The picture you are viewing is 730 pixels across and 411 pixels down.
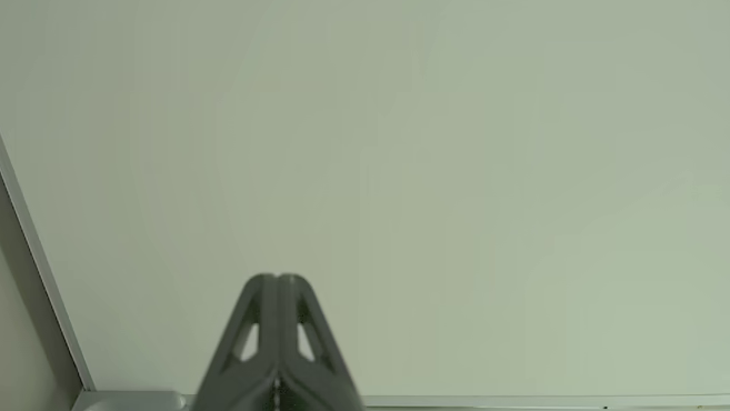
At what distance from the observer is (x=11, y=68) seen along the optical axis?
603 mm

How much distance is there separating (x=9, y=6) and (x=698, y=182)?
2.735 feet

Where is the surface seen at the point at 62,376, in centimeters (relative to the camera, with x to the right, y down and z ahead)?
(-54.4, 30.8, 87.9)

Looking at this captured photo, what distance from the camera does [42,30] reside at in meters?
0.587

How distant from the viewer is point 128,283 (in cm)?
75.7

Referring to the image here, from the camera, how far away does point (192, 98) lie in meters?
0.640

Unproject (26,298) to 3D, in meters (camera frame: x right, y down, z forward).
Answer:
(-0.548, 0.147, 0.790)

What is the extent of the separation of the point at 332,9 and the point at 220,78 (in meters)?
0.148

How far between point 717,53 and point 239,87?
512mm

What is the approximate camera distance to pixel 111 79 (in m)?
0.621

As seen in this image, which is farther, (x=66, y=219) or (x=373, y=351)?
(x=373, y=351)

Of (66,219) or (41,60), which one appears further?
(66,219)

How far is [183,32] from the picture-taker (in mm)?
606

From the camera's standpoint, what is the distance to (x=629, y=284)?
794 mm

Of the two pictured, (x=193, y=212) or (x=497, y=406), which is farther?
(x=497, y=406)

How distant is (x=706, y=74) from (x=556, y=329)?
375mm

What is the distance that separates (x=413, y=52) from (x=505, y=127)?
141mm

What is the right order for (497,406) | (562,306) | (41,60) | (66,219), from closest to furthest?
(41,60)
(66,219)
(562,306)
(497,406)

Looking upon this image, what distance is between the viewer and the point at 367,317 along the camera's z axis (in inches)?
32.08

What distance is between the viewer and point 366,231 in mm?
743

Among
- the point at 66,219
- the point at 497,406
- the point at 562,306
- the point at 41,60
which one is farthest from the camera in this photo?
the point at 497,406

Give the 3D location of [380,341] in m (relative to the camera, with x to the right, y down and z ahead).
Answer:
(0.025, 0.209, 0.837)

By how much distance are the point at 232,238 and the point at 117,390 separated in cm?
39.3
